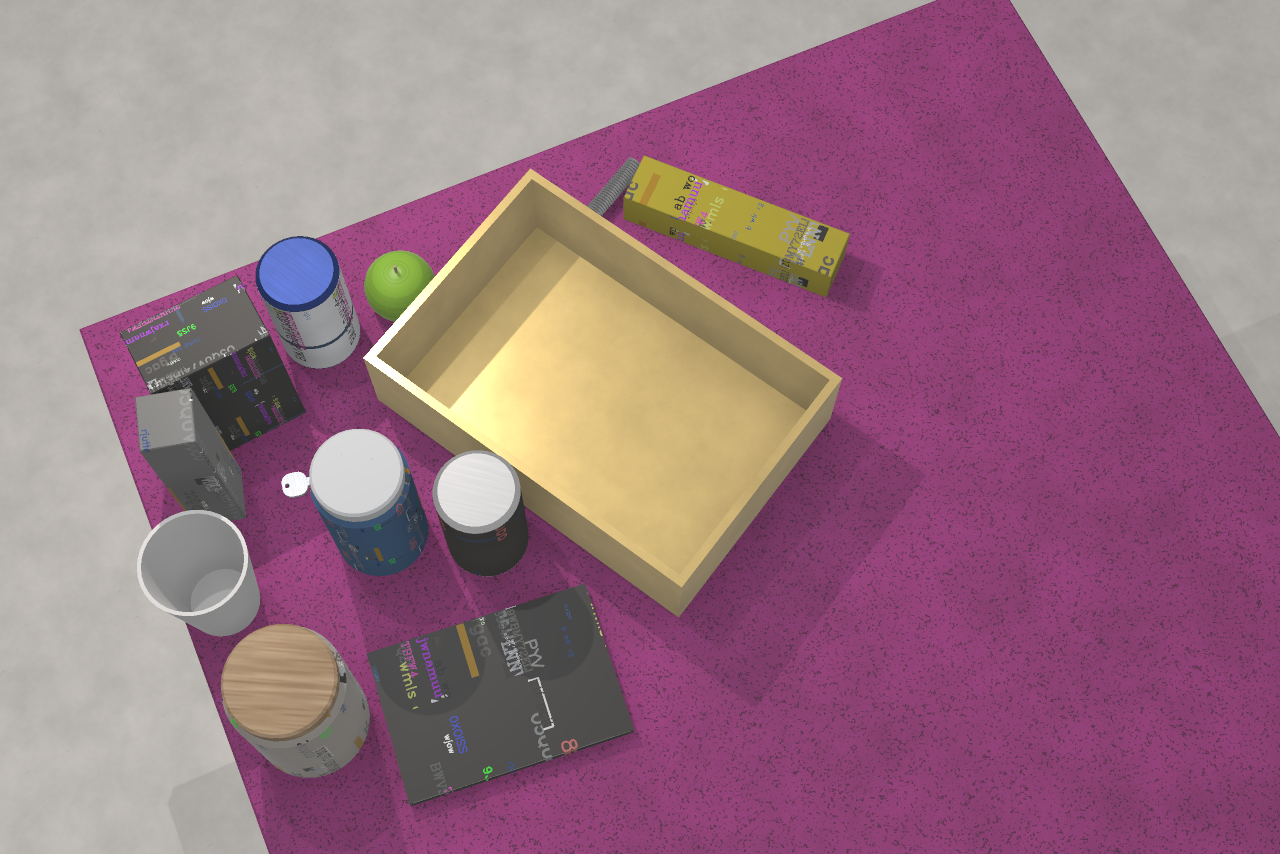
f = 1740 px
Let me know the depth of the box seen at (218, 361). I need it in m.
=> 1.30
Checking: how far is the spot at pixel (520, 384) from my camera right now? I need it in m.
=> 1.46
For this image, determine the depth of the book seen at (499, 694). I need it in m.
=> 1.35
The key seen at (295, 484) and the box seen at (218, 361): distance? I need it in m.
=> 0.16
